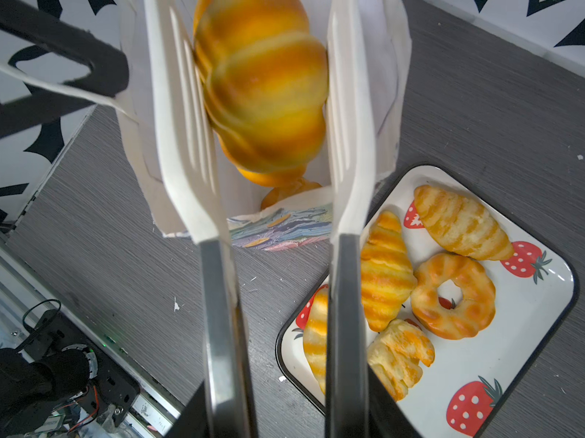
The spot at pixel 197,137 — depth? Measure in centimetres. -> Looks like 8.0 centimetres.
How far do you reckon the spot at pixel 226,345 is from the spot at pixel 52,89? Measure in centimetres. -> Estimated: 13.4 centimetres.
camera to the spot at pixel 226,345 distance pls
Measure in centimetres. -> Close to 6.3 centimetres.
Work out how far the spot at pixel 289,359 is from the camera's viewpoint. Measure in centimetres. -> I'd say 34.5 centimetres.
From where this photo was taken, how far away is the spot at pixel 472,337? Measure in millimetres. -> It's roughly 319 millimetres from the lens.
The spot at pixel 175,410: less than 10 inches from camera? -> no
